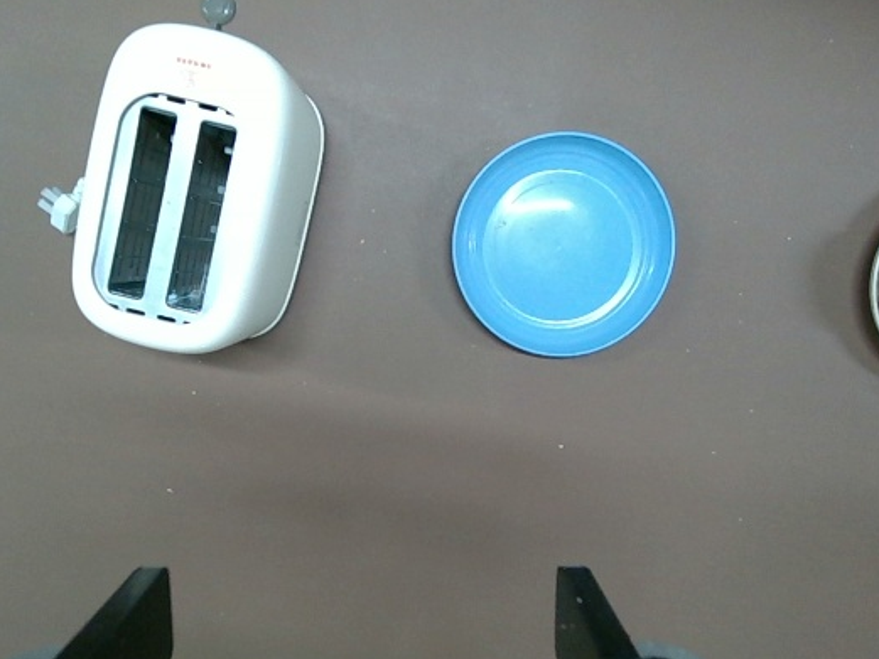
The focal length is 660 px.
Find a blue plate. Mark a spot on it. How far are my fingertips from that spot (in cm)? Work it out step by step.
Where the fingertips would meet: pixel (366, 581), depth ≈ 16.4 cm
Blue plate: pixel (564, 226), depth ≈ 59.0 cm
Forward = object depth − fingertip depth = 59.0 − 16.4 = 42.6 cm
Right of the fingertips ≈ 15.2 cm
Down from the fingertips ≈ -15.9 cm
Straight-line distance = √(forward² + right² + down²) = √(42.6² + 15.2² + (-15.9)²) = 47.9 cm
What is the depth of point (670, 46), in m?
0.578
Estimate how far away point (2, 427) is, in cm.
62.6
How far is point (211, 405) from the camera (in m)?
0.622
